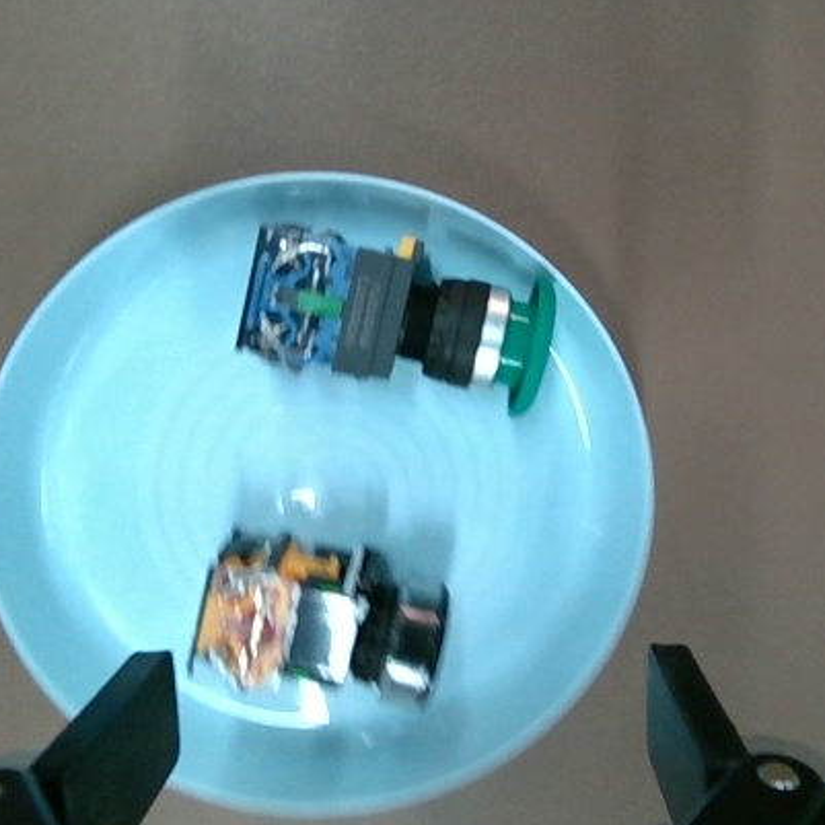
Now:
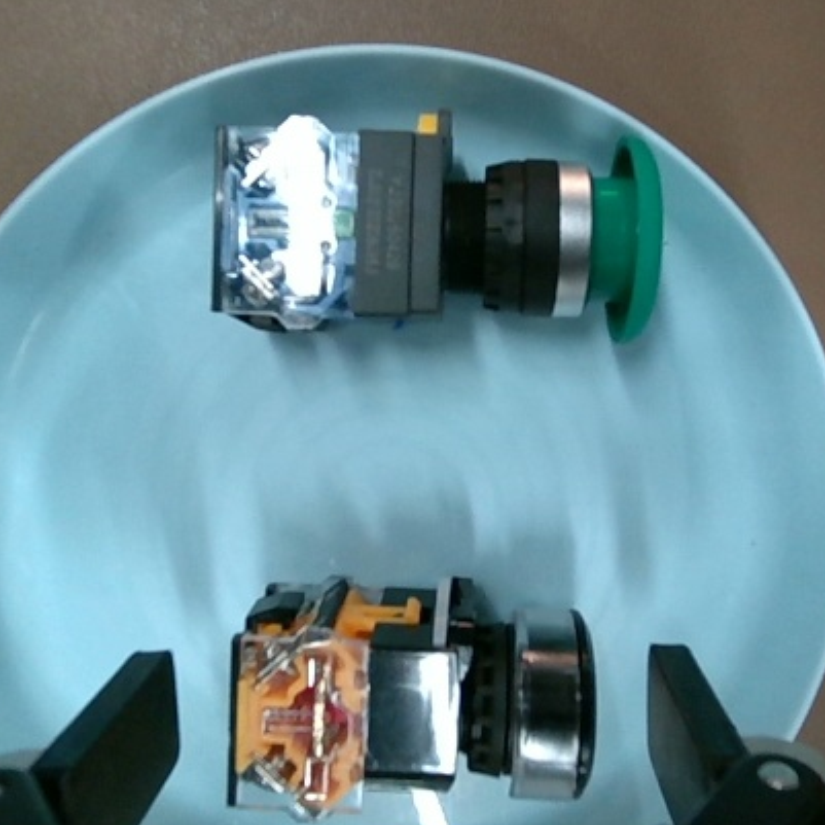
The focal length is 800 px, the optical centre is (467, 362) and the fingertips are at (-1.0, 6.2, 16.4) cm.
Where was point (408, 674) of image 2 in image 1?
[322, 608]
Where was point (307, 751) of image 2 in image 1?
[245, 647]
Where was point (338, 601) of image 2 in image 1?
[283, 550]
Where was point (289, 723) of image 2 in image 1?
[236, 627]
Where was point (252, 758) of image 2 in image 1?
[208, 644]
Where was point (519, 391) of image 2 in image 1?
[437, 428]
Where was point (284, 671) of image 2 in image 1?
[240, 592]
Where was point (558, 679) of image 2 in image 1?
[422, 629]
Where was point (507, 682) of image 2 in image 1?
[387, 625]
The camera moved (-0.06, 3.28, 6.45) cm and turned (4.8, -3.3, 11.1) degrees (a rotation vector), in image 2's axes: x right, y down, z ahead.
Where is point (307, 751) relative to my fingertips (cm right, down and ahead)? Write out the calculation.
Match in image 1: (245, 647)
Lens distortion: small
With the camera's turn undone = (245, 647) rotated by (-4.8, 3.3, -11.1) degrees = (353, 755)
Parallax in x = 353 - 307 = 46 px
Pixels from centre = 353 - 467 = -114 px
Depth = (focal length * move right - pixels from centre * move ahead) / parallax = (800 * (-0.06) - (-114) * 6.45) / 46 = (-48 - (-735.3)) / 46 = 687.3 / 46 = 14.9 cm
Right of the camera = (x - centre x) * depth / focal length = (307 - 467) * 14.9 / 800 = -3.0 cm
Down from the camera = (y - centre y) * depth / focal length = (751 - 362) * 14.9 / 800 = 7.2 cm
Offset = (right, down, depth) - fingertips = (-3.0, 7.2, 14.9) - (-1.0, 6.2, 16.4) = (-2.0, 1.0, -1.5) cm
Between the fingers? yes
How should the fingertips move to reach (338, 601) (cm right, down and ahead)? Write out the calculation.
Match in image 1: (283, 550)
Lens distortion: small
With the camera's turn undone = (283, 550) rotated by (-4.8, 3.3, -11.1) degrees = (373, 648)
Parallax in y = 648 - 601 = 47 px
Pixels from centre = 648 - 362 = 286 px
Depth = (focal length * move down - pixels from centre * move ahead) / parallax = (800 * 3.28 - 286 * 6.45) / 47 = (2624 - 1844.7) / 47 = 779.3 / 47 = 16.6 cm
Right of the camera = (x - centre x) * depth / focal length = (338 - 467) * 16.6 / 800 = -2.7 cm
Down from the camera = (y - centre y) * depth / focal length = (601 - 362) * 16.6 / 800 = 5.0 cm
Offset = (right, down, depth) - fingertips = (-2.7, 5.0, 16.6) - (-1.0, 6.2, 16.4) = (-1.7, -1.2, 0.2) cm
Between the fingers? maybe
